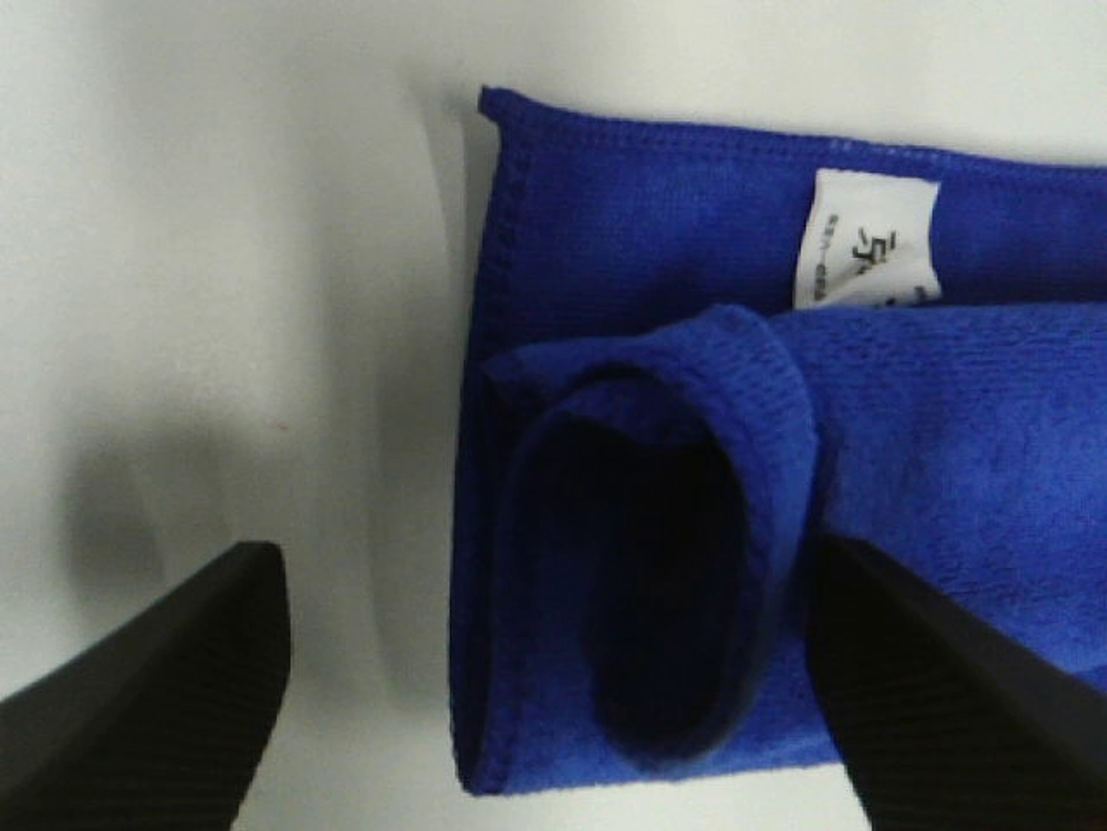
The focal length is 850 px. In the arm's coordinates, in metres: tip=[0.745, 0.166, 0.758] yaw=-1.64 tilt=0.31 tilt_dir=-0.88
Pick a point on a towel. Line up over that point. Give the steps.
Towel: pixel (582, 511)
Going straight down, the gripper lands at: (549, 602)
Gap right in the picture ≈ 0.003 m
Gap up in the picture ≈ 0.014 m
Picture right, in the arm's axes = (cos(yaw), sin(yaw)) = (cos(-1.64), sin(-1.64)) = (-0.069, -0.998)
Picture up, in the arm's axes = (-sin(yaw), cos(yaw)) = (0.998, -0.069)
Move = gap right × picture right + gap up × picture up = 0.003 × (-0.069, -0.998) + 0.014 × (0.998, -0.069) = (0.014, -0.004) m
Goal = tip + move = (0.745, 0.166) + (0.014, -0.004) = (0.759, 0.162) m
Length of the move = √(0.014² + (-0.004)²) = 0.015 m
Lined up before the move (within 0.02 m)? 0.015 < 0.02, so yes
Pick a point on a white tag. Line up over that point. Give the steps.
White tag: pixel (867, 238)
Going straight down, the gripper lands at: (549, 602)
Gap right in the picture ≈ 0.063 m
Gap up in the picture ≈ 0.051 m
Picture right, in the arm's axes = (cos(yaw), sin(yaw)) = (cos(-1.64), sin(-1.64)) = (-0.069, -0.998)
Picture up, in the arm's axes = (-sin(yaw), cos(yaw)) = (0.998, -0.069)
Move = gap right × picture right + gap up × picture up = 0.063 × (-0.069, -0.998) + 0.051 × (0.998, -0.069) = (0.047, -0.066) m
Goal = tip + move = (0.745, 0.166) + (0.047, -0.066) = (0.792, 0.100) m
Length of the move = √(0.047² + (-0.066)²) = 0.081 m
Lined up before the move (within 0.02 m)? 0.081 ≥ 0.02, so no
